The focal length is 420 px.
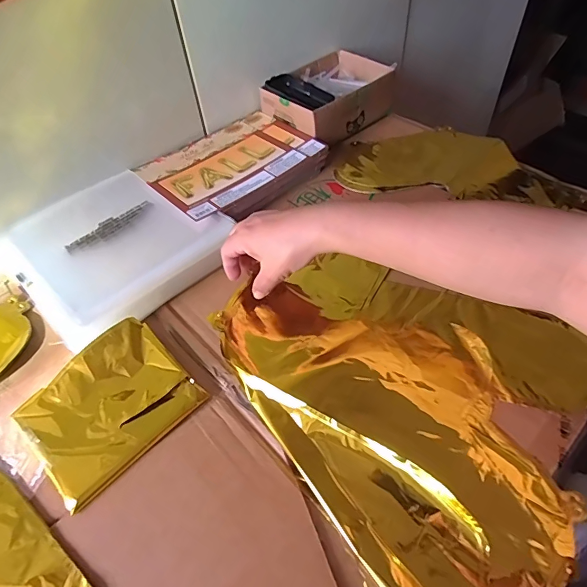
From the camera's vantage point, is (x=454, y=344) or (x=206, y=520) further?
(x=454, y=344)

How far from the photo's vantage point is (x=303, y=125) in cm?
62.4

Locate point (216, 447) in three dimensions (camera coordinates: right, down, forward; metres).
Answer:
(-0.068, 0.137, 0.376)

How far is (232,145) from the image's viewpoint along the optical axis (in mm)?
630

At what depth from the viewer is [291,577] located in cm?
31.3

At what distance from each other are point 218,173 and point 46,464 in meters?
0.399

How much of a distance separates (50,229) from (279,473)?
410 mm

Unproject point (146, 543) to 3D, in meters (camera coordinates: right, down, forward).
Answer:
(-0.115, 0.197, 0.333)

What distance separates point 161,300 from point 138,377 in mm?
100

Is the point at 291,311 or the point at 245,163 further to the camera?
the point at 245,163

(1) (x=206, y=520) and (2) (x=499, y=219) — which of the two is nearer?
(2) (x=499, y=219)

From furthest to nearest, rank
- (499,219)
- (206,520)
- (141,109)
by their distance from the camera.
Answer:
(141,109) > (206,520) > (499,219)

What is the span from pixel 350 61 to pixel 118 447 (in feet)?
2.217

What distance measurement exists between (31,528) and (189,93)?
1.787 ft

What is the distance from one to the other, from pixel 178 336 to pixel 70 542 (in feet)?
0.656

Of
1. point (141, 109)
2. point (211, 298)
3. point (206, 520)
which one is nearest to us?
point (206, 520)

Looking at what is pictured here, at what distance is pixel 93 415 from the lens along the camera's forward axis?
0.389 meters

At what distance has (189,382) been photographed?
1.324 ft

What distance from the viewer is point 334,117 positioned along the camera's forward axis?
632 millimetres

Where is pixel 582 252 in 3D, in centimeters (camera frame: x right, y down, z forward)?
(19.9, -2.8, 28.5)

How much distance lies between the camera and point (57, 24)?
45.7 centimetres

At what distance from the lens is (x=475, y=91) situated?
3.811ft

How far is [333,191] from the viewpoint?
0.598 metres
